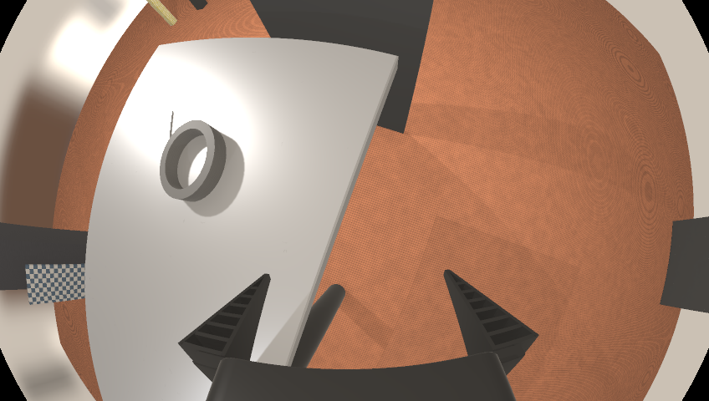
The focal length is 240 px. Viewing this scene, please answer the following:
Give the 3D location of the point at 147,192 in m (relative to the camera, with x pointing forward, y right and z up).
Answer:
(0.261, -0.307, 0.012)

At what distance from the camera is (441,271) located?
1067 mm

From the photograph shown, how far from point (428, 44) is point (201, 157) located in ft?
4.934

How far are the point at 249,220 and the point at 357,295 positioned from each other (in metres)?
0.965

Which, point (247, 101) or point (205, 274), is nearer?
point (205, 274)

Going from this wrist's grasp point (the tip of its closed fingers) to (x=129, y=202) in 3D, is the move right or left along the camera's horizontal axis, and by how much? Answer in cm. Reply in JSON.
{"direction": "left", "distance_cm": 36.6}

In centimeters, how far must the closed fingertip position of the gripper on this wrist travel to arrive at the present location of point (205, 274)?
21.9

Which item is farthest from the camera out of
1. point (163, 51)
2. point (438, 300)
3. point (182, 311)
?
point (438, 300)

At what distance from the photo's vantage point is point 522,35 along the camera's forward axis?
1.195 metres

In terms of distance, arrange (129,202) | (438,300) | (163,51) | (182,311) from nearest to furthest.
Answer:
(182,311)
(129,202)
(163,51)
(438,300)

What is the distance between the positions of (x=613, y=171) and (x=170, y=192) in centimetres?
226.6

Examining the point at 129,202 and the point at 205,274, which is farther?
the point at 129,202

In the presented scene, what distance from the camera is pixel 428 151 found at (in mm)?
1149

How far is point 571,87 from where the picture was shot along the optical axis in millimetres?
1109

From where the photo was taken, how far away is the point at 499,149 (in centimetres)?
111.3

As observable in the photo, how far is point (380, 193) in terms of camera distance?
1.144 meters

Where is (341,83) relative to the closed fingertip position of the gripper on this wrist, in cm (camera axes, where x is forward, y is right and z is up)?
(13.1, -1.6, 17.2)

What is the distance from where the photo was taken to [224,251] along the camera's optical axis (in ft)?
0.777

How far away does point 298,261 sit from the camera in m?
0.228

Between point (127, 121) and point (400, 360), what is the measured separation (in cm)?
138.8

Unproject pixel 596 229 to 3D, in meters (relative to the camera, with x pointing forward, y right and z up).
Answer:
(0.977, 1.580, -0.188)

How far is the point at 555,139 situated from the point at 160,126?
177.4cm

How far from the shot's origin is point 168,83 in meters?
0.287

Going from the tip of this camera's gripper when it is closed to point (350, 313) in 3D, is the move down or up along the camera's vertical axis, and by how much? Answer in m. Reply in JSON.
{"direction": "down", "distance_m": 0.515}

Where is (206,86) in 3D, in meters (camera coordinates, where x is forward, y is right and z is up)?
(0.273, -0.215, 0.166)

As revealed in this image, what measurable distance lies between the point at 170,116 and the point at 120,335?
41.3cm

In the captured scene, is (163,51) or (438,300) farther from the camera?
(438,300)
